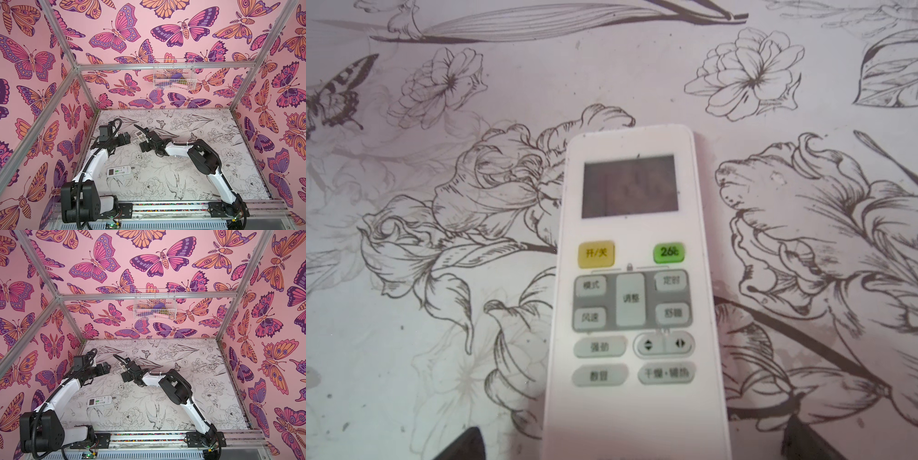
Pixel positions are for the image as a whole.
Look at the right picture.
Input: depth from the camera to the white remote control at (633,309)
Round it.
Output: 10 centimeters from the camera.
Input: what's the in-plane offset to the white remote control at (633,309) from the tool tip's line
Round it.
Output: Just 0 centimeters right and 3 centimeters up.
